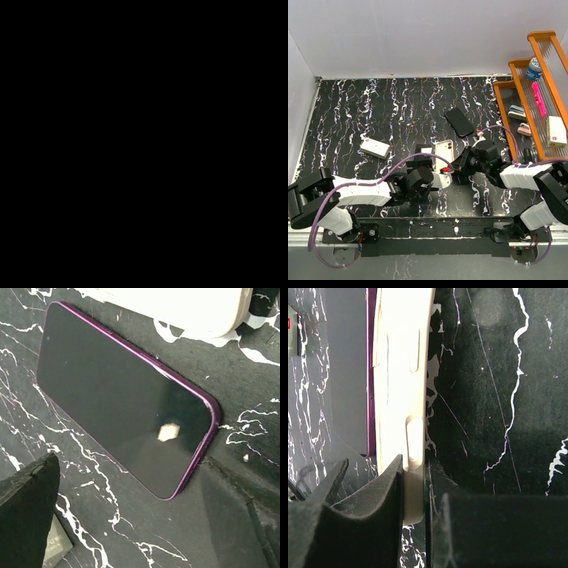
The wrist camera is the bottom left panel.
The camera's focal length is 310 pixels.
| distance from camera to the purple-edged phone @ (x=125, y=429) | 20 cm |
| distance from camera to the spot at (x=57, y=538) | 27 cm |
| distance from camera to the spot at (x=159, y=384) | 17 cm |
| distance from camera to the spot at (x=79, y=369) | 22 cm |
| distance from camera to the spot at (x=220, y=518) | 12 cm |
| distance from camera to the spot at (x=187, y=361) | 16 cm |
